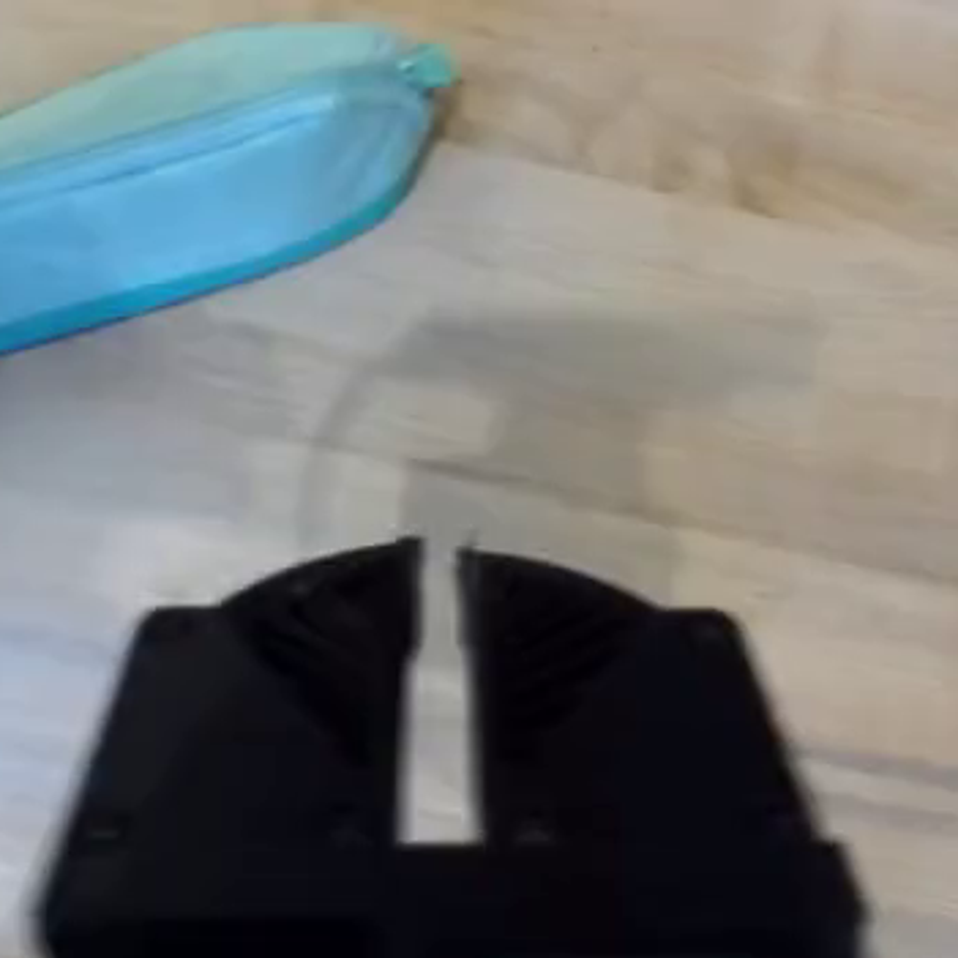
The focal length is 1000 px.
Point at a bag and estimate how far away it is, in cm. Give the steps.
Position in the image: (189, 173)
Endpoints: (80, 86), (158, 304)
Apparent size = sqrt((158 - 80)^2 + (304 - 86)^2) = 232 px
Physical size ≈ 8.2 cm
Distance = focal length * physical size / apparent size = 1000 * 8.2 / 232 = 35.3 cm
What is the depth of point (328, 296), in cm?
41.8
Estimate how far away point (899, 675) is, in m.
0.44
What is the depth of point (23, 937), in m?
0.44
